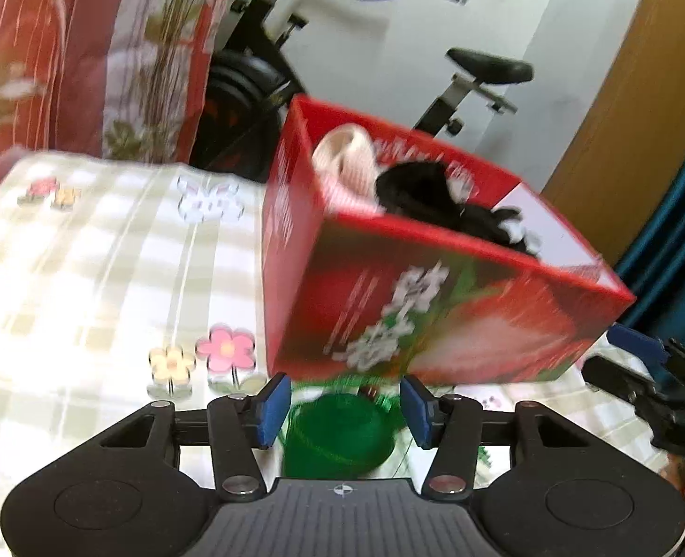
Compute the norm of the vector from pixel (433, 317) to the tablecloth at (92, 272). 25.5 centimetres
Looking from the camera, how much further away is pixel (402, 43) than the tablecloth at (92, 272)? 77.7 centimetres
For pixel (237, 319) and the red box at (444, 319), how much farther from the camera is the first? 4.7 centimetres
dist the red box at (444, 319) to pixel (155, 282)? 21.2 centimetres
